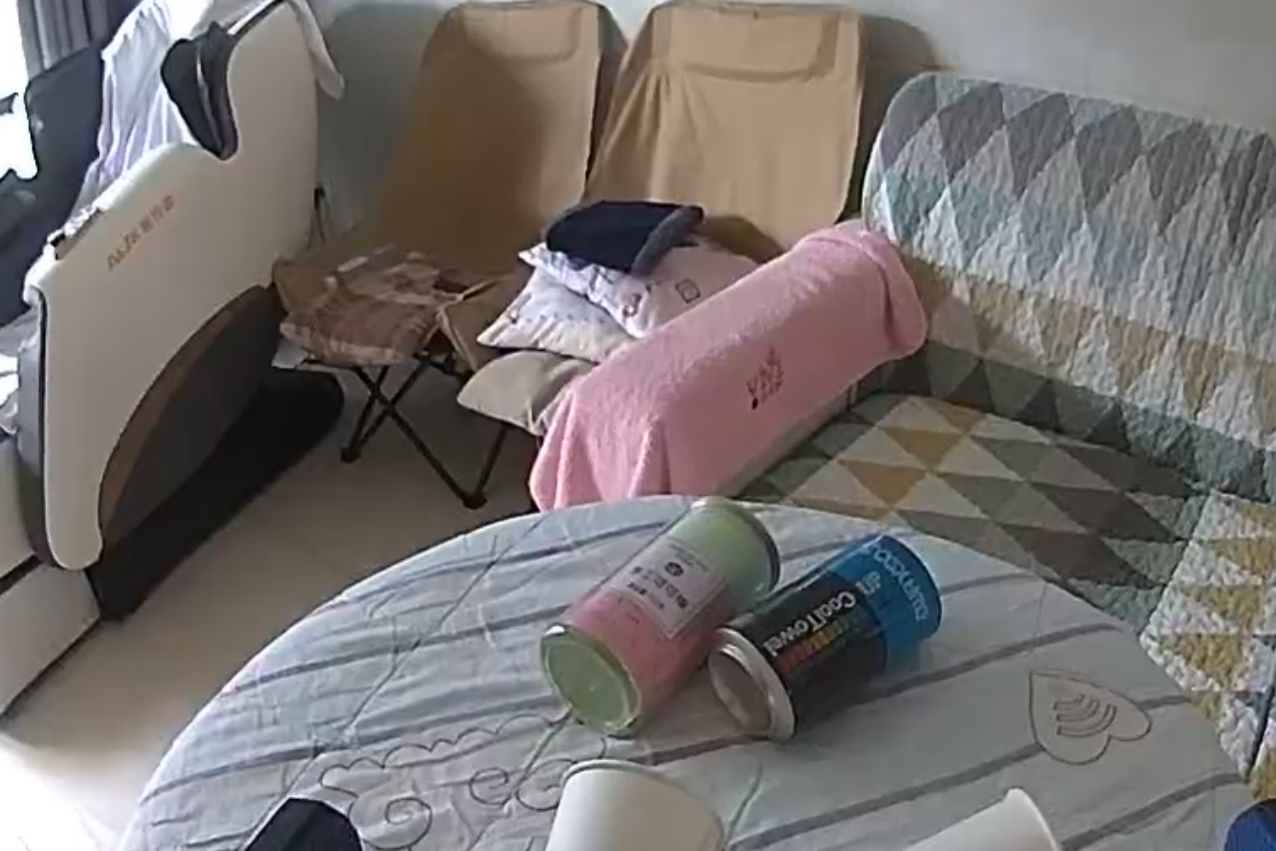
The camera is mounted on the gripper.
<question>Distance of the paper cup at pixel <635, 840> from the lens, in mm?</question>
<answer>384 mm</answer>
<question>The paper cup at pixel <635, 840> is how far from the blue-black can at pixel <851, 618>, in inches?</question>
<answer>6.4 in</answer>
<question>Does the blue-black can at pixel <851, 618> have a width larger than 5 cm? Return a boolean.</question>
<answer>True</answer>
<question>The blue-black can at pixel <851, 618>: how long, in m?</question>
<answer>0.121 m</answer>
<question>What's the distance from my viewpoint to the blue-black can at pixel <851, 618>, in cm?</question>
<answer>49.7 cm</answer>
